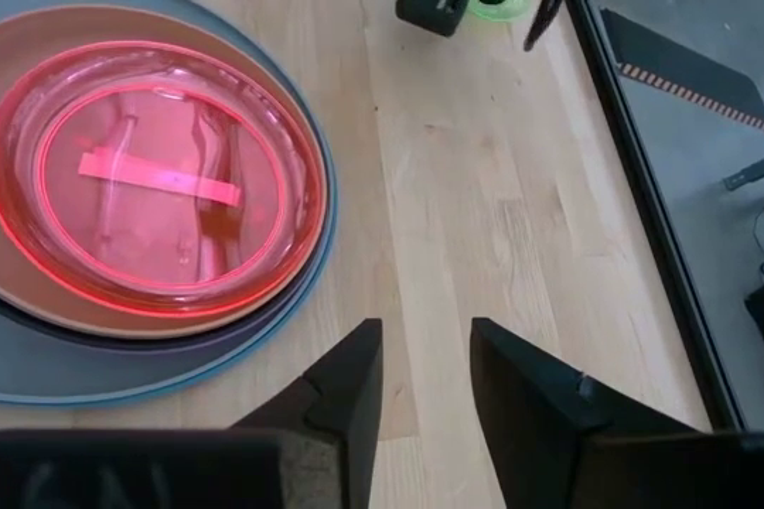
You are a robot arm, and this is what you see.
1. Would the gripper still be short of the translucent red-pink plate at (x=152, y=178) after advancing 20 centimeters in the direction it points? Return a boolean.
false
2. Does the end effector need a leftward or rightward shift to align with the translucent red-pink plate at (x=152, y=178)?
left
